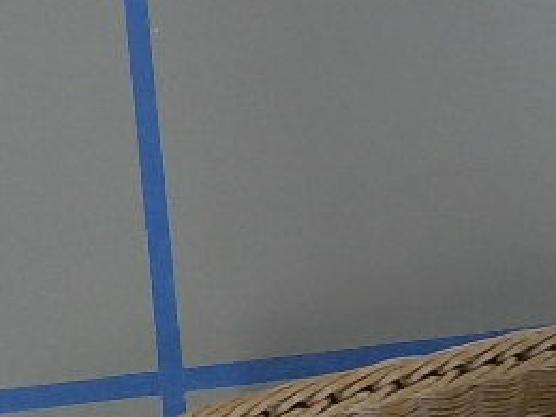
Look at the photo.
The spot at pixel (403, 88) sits 462 mm from the camera.
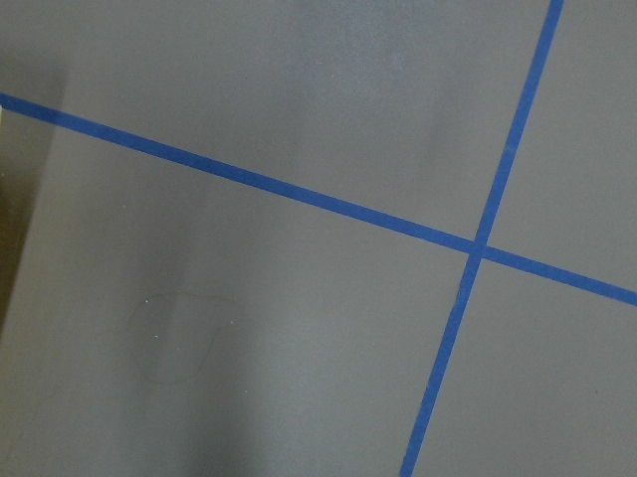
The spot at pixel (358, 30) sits 331 mm from the camera.
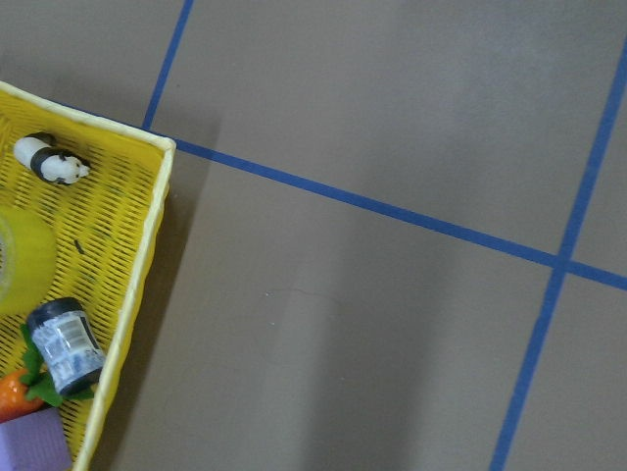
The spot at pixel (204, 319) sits 426 mm from the camera.
